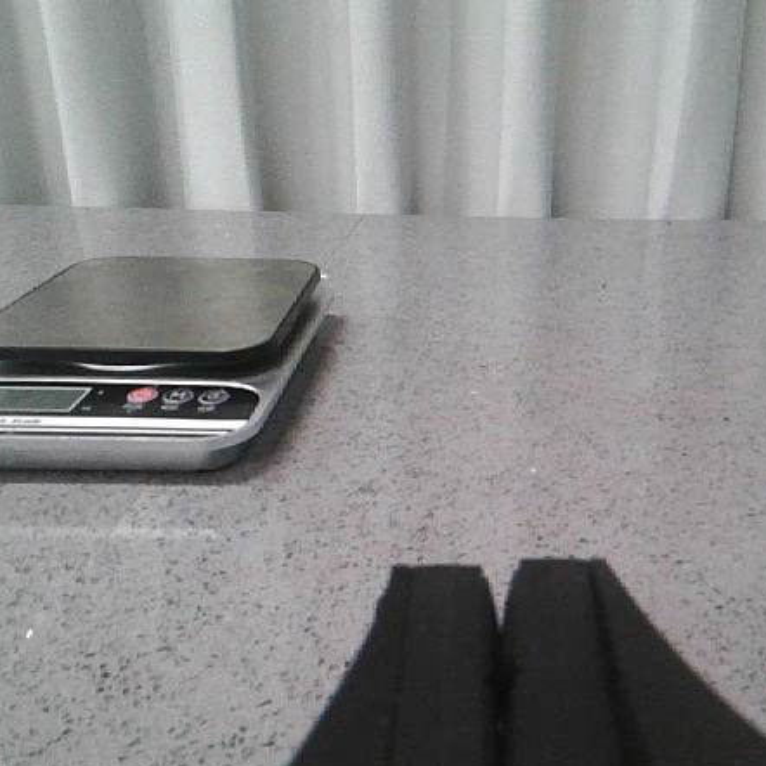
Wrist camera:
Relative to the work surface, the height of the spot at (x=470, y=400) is 0.0 cm.
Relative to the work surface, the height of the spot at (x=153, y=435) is 2.1 cm.
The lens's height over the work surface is 17.1 cm.
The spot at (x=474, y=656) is 11.1 cm above the work surface.
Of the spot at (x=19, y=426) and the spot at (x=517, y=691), the spot at (x=19, y=426) is lower.
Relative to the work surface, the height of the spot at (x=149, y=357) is 3.2 cm.
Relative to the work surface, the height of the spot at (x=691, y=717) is 11.4 cm.
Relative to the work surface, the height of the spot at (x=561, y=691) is 11.0 cm.
